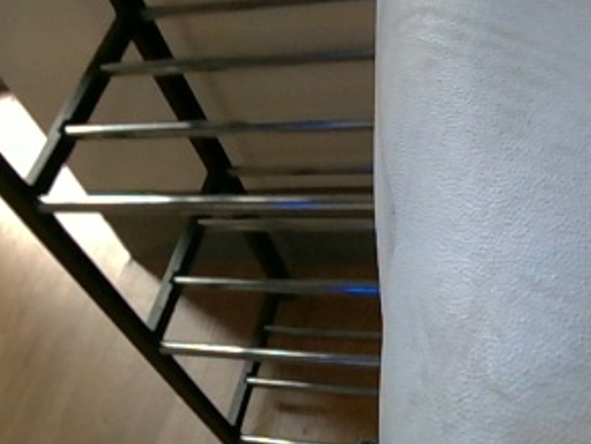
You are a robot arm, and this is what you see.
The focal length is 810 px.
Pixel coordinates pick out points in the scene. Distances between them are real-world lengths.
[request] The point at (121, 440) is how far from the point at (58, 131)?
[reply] 33.9 centimeters
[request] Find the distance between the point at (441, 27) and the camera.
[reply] 10.6 centimeters
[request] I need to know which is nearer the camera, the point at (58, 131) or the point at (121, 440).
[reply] The point at (58, 131)
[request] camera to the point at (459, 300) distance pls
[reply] 8.4 centimeters
